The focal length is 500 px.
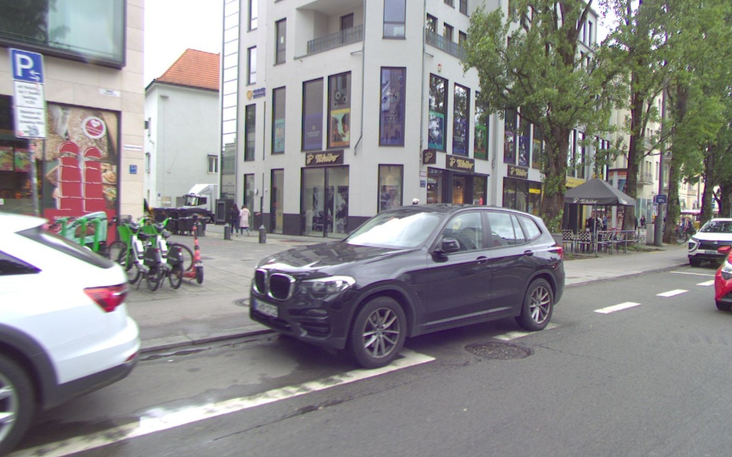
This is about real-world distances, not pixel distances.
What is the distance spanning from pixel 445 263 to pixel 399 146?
17400mm

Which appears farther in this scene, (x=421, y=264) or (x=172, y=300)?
(x=172, y=300)

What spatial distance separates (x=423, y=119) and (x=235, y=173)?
597 inches

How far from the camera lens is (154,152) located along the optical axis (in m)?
47.9

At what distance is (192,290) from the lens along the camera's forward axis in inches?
338

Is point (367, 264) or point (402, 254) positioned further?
point (402, 254)

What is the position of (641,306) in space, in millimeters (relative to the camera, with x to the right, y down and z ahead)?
(4728, 1296, 8573)

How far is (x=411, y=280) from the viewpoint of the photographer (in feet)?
17.2

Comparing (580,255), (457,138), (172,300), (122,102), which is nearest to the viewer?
(172,300)

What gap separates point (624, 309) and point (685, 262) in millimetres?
10771

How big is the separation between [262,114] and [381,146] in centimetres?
1136

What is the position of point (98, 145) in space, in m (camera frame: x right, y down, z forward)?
(-7.72, -2.32, 14.42)

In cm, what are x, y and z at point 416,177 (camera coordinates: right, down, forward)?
(233, -226, 2275)

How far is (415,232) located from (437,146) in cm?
1739

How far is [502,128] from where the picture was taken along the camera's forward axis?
92.7 ft

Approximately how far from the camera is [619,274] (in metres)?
13.2

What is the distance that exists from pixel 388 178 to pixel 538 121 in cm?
766

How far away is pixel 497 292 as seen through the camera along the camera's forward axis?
20.2 ft

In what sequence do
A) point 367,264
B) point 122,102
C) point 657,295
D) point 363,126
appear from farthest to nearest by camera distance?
point 363,126 → point 122,102 → point 657,295 → point 367,264

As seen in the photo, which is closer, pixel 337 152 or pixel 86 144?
pixel 86 144

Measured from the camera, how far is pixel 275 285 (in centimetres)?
513

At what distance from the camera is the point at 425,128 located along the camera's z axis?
915 inches

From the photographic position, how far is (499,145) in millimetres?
28051
